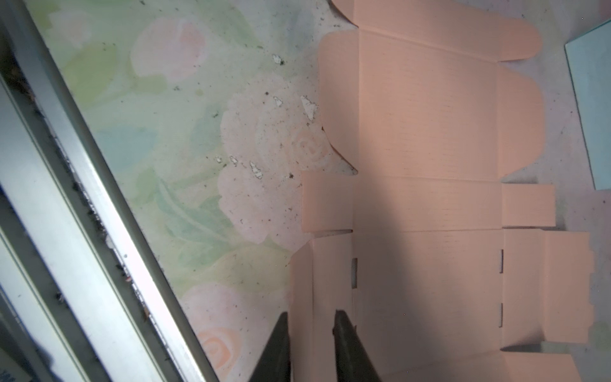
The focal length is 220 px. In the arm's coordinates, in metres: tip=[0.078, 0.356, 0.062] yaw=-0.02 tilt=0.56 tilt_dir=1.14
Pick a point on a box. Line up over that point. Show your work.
Box: at (430, 166)
Where the gripper would land: (291, 287)
Offset right in the picture ≈ 0.115 m
Offset up in the picture ≈ 0.079 m
Picture right, in the arm's axes = (cos(yaw), sin(yaw)) = (cos(-0.02), sin(-0.02)) = (1.000, -0.020)
Picture up, in the arm's axes = (-sin(yaw), cos(yaw)) = (0.020, 1.000)
Move = offset right × picture right + offset up × picture up = 0.115 × (1.000, -0.020) + 0.079 × (0.020, 1.000) = (0.117, 0.077) m
Goal = tip + move = (0.078, 0.356) + (0.117, 0.077) = (0.195, 0.433) m
Length of the move = √(0.117² + 0.077²) = 0.140 m
Already lined up (within 0.02 m)? 0.140 ≥ 0.02, so no
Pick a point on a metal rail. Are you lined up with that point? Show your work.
Metal rail: at (99, 231)
Where the gripper would land: (291, 287)
Offset right in the picture ≈ -0.105 m
Offset up in the picture ≈ 0.037 m
Picture right, in the arm's axes = (cos(yaw), sin(yaw)) = (cos(-0.02), sin(-0.02)) = (1.000, -0.020)
Picture up, in the arm's axes = (-sin(yaw), cos(yaw)) = (0.020, 1.000)
Move = offset right × picture right + offset up × picture up = -0.105 × (1.000, -0.020) + 0.037 × (0.020, 1.000) = (-0.104, 0.039) m
Goal = tip + move = (0.078, 0.356) + (-0.104, 0.039) = (-0.026, 0.395) m
Length of the move = √((-0.104)² + 0.039²) = 0.111 m
Lined up (within 0.02 m)? 0.111 ≥ 0.02, so no
